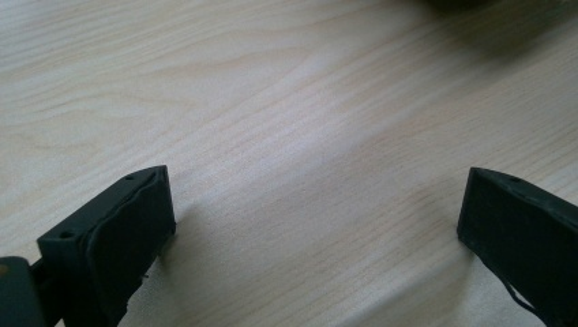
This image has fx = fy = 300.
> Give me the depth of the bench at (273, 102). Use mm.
121
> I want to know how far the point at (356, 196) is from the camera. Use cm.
10.4
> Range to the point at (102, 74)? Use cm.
12.8
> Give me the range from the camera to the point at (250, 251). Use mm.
96
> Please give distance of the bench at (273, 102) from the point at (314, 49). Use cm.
3.4
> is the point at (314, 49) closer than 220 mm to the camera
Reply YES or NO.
YES
